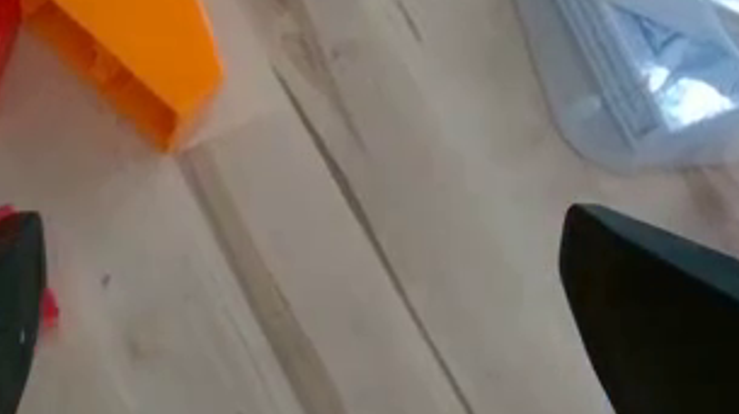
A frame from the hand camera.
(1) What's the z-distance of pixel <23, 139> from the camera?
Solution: The camera is 8.6 in from pixel <23, 139>.
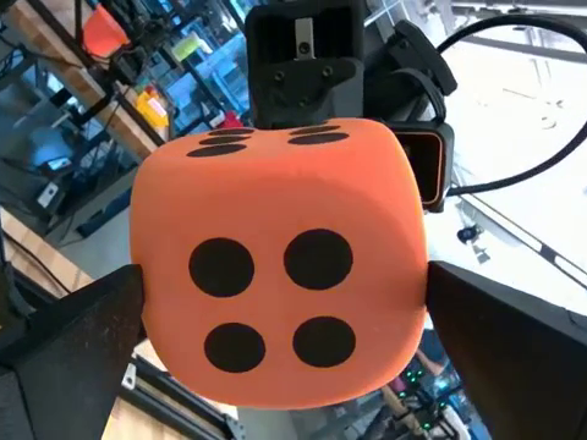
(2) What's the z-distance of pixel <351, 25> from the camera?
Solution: The camera is 7.6 in from pixel <351, 25>.
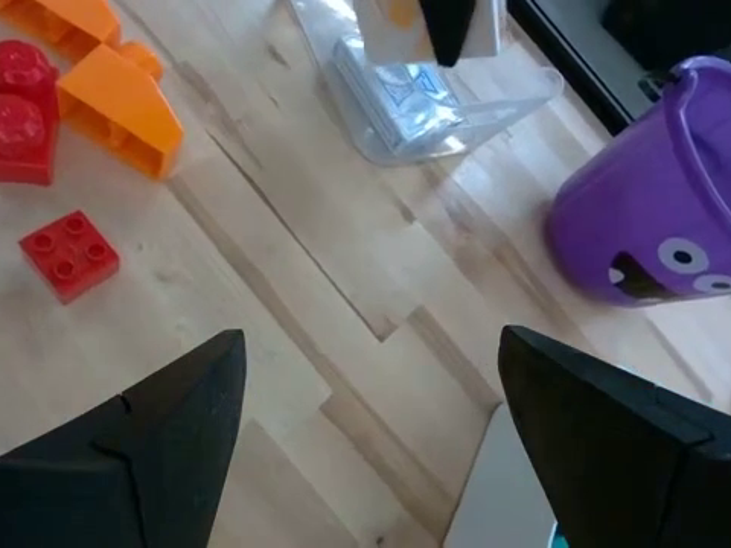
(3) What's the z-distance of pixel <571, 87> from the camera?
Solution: The camera is 19.9 in from pixel <571, 87>.
